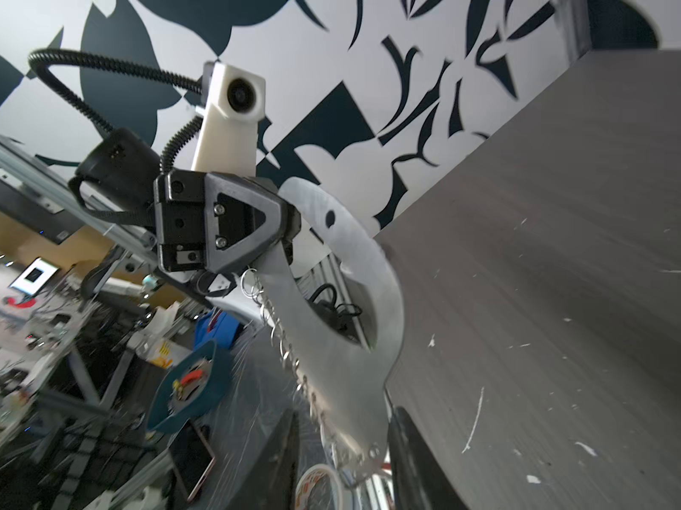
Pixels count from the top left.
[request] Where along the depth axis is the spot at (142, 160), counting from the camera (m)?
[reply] Around 0.253 meters.
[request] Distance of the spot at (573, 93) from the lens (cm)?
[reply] The spot at (573, 93) sits about 57.4 centimeters away.
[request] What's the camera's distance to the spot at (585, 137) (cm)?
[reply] Approximately 49.7 centimeters.
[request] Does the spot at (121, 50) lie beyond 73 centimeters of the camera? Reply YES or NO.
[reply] NO.
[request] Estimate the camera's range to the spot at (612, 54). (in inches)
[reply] Its depth is about 22.6 inches.
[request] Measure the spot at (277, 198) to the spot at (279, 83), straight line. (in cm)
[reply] About 50.3 centimeters apart.
